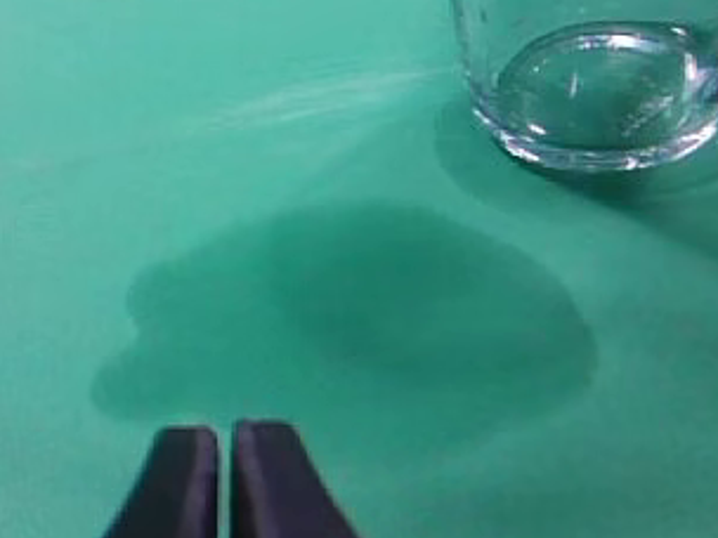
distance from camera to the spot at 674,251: 0.32 m
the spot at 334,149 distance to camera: 0.37 m
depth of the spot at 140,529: 0.09 m
